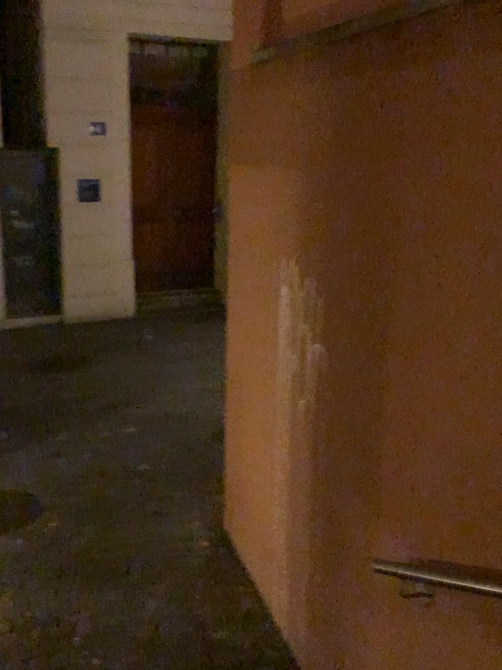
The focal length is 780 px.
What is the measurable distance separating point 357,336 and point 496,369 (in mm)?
758

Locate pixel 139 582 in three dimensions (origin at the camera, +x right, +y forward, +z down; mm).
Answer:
(-541, 3869, 1203)

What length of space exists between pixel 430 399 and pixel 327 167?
3.12 feet

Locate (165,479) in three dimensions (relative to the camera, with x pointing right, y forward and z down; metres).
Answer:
(-0.54, 5.03, 0.92)

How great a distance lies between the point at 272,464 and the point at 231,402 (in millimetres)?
546

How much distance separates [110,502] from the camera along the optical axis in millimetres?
4726

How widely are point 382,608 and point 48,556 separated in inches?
86.6

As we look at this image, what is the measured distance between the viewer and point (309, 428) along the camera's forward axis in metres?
2.96

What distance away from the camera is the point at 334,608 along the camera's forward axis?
283 cm

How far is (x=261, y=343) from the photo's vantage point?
3.53m

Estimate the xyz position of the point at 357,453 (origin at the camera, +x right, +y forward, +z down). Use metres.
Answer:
(0.35, 2.59, 0.39)

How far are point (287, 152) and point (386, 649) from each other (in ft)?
5.93

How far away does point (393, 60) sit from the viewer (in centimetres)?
220

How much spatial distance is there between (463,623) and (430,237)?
993 mm

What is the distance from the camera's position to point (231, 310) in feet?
12.3

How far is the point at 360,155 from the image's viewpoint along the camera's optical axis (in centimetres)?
244

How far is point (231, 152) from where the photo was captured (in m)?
3.73

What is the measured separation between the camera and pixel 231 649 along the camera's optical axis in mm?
3391
